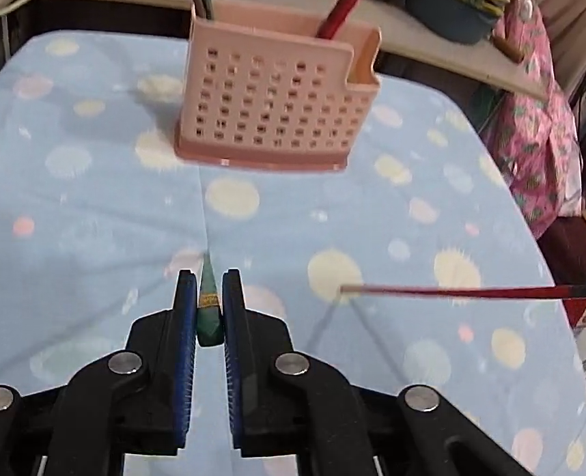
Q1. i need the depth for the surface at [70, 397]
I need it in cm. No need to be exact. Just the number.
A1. 7

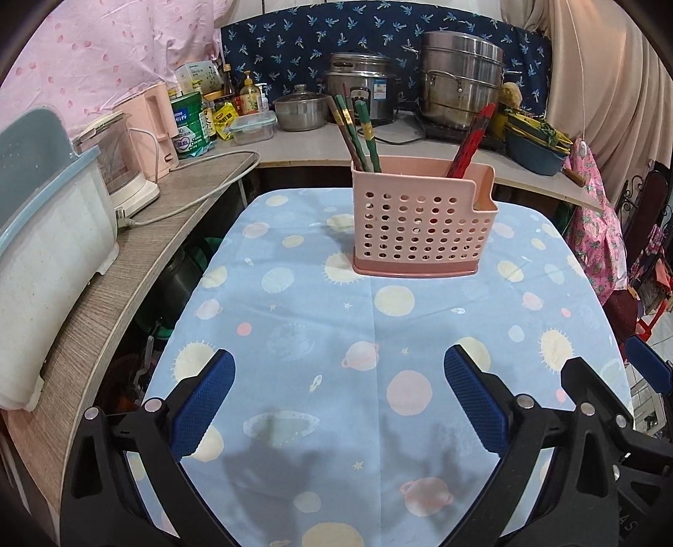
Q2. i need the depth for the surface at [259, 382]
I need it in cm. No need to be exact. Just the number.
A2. 25

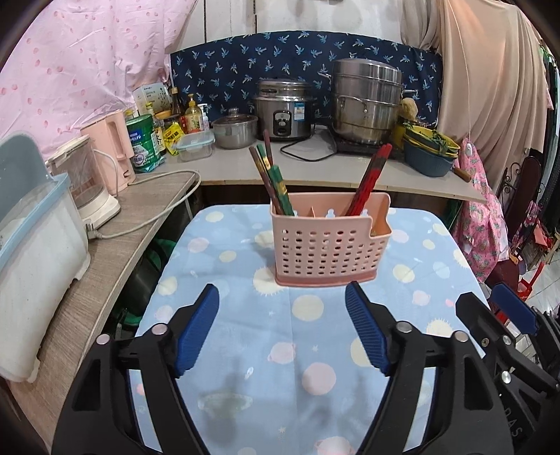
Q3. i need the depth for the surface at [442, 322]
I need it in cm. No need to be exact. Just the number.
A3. 27

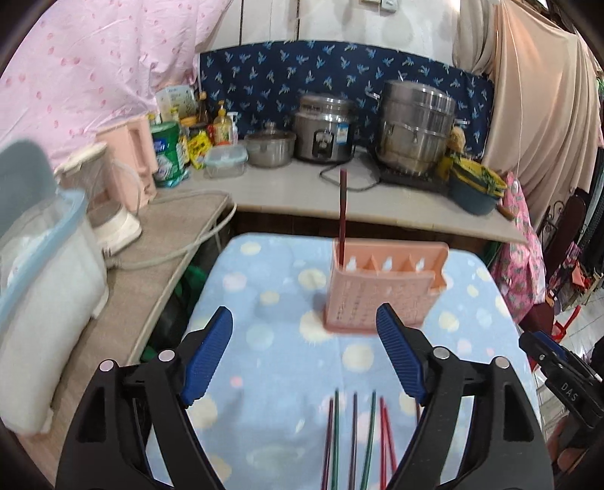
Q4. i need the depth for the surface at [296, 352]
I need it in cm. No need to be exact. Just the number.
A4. 33

